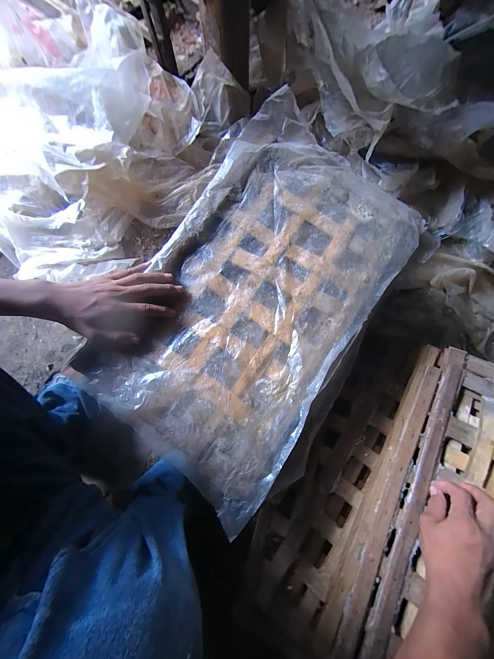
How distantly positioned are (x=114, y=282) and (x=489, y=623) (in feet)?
2.388

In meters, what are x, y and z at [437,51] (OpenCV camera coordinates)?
(0.370, -0.537, 0.403)

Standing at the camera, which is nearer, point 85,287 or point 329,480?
point 85,287

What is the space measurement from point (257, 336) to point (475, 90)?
752 mm

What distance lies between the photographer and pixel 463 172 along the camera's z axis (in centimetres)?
48.7

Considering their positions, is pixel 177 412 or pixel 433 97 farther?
pixel 433 97

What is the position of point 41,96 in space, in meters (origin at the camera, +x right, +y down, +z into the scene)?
(-0.467, -0.527, 0.472)

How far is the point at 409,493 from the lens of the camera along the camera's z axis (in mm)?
341

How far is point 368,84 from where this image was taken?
427 millimetres

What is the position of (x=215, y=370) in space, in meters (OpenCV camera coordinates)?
(-0.051, 0.066, 0.332)

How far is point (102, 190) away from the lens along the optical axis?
0.542 metres

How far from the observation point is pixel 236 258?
375 millimetres

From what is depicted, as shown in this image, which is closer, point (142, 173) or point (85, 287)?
point (85, 287)

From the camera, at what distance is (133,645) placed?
0.114 meters

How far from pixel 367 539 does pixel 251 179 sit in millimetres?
652

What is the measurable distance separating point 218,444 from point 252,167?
1.591ft

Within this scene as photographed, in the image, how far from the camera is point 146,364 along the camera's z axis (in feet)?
1.086

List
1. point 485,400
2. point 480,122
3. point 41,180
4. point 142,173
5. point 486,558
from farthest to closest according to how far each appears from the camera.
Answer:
point 142,173, point 41,180, point 480,122, point 485,400, point 486,558

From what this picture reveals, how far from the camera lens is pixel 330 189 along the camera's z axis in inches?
15.51

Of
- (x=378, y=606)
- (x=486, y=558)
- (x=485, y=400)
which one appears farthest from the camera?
(x=485, y=400)

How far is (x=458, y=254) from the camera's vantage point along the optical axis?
0.566 metres

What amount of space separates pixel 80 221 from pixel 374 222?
69.5 cm

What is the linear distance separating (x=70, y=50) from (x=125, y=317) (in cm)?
88.2
